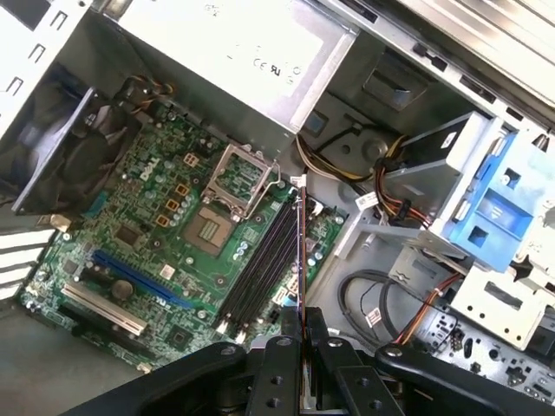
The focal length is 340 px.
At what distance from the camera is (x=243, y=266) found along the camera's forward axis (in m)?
0.355

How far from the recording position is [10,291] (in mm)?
323

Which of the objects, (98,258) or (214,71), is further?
(98,258)

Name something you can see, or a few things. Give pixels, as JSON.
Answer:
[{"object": "ram", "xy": [298, 251]}]

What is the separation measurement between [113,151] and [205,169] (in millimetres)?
94

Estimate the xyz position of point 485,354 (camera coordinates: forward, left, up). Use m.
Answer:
(0.299, -0.183, -0.126)

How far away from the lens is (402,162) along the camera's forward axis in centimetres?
30.1

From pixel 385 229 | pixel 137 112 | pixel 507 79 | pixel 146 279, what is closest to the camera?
pixel 507 79

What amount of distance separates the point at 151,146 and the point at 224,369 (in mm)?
293

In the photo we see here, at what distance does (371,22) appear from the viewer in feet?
0.690

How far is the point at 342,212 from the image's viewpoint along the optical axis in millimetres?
370

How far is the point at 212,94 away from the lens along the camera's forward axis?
0.235m

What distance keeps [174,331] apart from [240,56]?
0.270 m

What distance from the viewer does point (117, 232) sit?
1.120ft

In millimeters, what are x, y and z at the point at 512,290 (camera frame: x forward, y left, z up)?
(226, -157, -53)

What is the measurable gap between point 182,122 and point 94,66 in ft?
0.381

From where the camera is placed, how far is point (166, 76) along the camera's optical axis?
0.853ft

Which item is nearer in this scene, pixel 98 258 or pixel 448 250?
pixel 448 250
